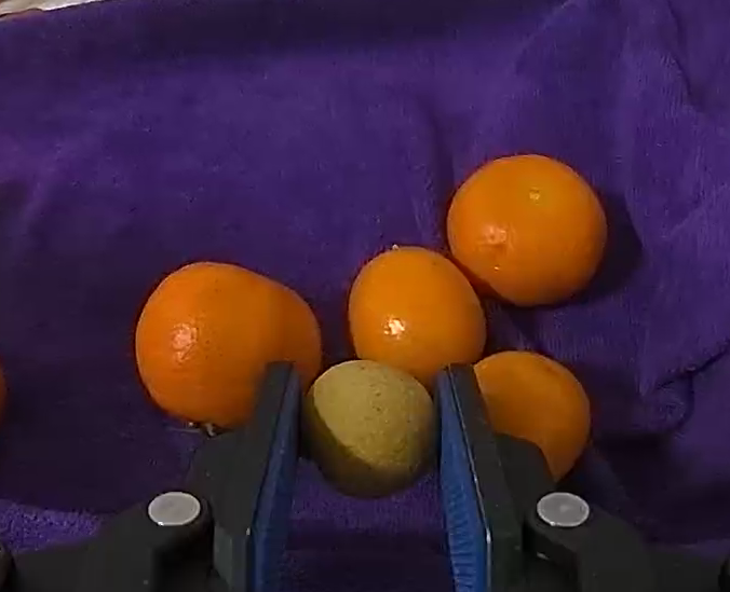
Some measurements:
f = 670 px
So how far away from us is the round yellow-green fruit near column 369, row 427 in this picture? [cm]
10.6 cm or so.

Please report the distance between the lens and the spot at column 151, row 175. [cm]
It's about 22.2 cm away.

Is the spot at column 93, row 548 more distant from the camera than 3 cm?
yes

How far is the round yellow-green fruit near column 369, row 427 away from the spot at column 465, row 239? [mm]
Approximately 72 mm.

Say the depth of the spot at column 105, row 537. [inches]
2.9 in or so.

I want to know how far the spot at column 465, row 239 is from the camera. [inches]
Maybe 6.5 in.

